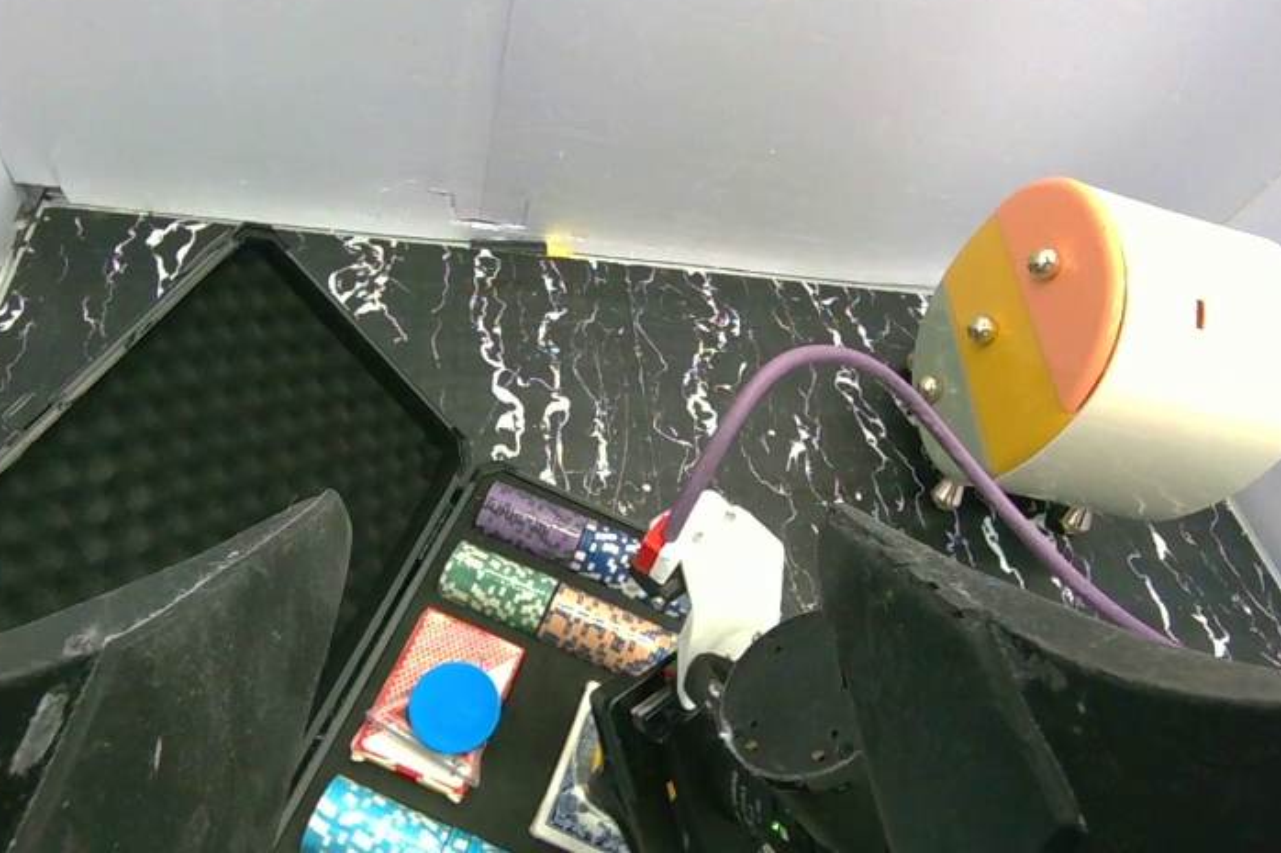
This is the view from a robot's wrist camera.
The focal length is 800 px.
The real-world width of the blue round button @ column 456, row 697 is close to 48 millimeters.
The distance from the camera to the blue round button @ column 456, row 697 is 435 millimeters.
